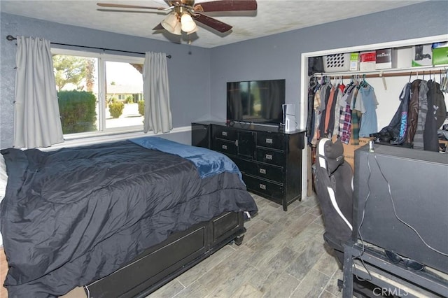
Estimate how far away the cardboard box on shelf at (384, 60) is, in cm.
325.2
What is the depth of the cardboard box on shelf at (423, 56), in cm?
304.1
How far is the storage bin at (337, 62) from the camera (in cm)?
364.5
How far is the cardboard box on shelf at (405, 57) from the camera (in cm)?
317.8
